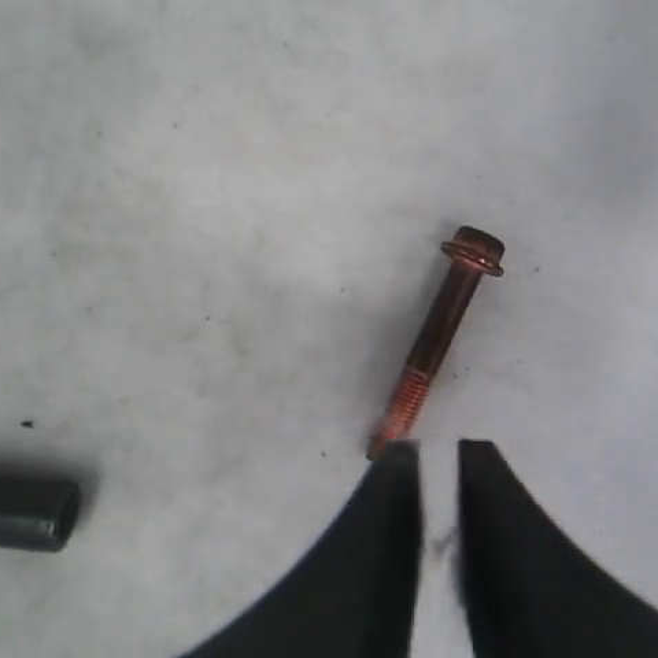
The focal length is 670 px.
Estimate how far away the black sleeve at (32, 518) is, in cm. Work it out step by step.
Physical span: about 1.8 cm
Edges: (29, 548), (36, 479)
Span in pixels = sqrt((36 - 29)^2 + (548 - 479)^2) = 69 px
Depth = focal length * physical span / span in pixels = 670 * 1.8 / 69 = 17.5 cm
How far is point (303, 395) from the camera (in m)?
0.194
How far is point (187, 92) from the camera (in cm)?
19.3
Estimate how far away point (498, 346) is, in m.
0.206
